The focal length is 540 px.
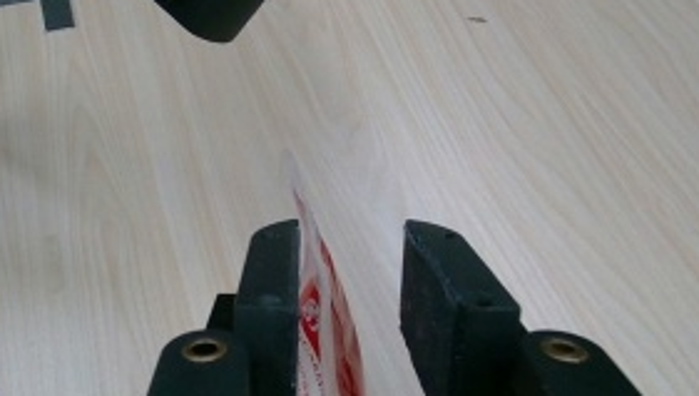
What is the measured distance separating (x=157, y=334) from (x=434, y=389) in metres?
0.241

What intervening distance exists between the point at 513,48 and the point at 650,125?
0.370ft

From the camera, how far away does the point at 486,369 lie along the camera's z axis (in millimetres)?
77

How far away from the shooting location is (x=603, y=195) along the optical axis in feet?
1.231

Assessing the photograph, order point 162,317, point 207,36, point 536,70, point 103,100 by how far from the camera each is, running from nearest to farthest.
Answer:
point 207,36 → point 162,317 → point 103,100 → point 536,70

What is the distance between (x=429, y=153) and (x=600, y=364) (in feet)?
1.015

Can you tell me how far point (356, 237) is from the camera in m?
0.335

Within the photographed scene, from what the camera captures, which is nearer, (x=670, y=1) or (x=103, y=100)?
(x=103, y=100)

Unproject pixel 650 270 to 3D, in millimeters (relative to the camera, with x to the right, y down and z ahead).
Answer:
(188, 46, 352)

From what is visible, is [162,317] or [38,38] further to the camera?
[38,38]

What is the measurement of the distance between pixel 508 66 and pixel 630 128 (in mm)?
97

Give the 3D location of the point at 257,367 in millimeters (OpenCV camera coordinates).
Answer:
(-12, 23, 71)

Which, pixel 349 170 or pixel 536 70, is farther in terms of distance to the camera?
pixel 536 70

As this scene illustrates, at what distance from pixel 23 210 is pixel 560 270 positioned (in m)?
0.333

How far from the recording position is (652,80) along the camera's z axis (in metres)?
0.434

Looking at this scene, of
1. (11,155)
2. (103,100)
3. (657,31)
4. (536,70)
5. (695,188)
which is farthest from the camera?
(657,31)

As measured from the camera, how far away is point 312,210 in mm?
339

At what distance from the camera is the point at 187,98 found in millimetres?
370

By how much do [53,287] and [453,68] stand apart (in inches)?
12.25

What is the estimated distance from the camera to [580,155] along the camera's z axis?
38.9cm

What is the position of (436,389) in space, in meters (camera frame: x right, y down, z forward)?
(0.013, 0.030, 0.083)

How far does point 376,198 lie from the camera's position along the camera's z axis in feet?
1.153

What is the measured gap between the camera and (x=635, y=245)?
14.15 inches
